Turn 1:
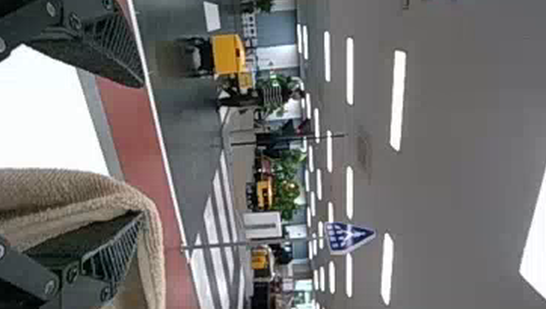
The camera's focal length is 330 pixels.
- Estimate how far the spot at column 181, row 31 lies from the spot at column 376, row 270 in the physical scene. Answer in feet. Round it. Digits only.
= 17
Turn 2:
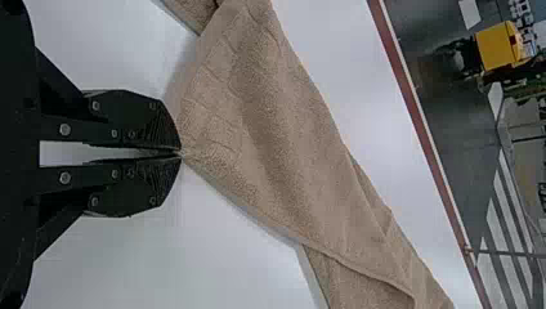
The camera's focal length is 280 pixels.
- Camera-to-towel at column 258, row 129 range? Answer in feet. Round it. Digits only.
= 1
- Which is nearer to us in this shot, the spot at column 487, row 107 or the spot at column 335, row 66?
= spot at column 335, row 66
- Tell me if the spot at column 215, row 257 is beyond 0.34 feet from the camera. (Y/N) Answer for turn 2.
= Y
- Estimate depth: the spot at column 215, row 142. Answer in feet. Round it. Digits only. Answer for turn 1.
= 20
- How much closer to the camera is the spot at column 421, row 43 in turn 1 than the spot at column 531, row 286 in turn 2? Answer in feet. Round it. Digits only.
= 4
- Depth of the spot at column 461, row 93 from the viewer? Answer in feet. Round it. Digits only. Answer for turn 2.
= 14
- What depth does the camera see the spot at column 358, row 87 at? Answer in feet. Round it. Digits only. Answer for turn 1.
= 20
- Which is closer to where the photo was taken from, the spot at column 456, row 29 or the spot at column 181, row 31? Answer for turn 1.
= spot at column 456, row 29
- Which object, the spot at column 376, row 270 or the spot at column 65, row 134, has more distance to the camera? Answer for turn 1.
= spot at column 376, row 270
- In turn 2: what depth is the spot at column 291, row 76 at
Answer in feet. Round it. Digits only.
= 1
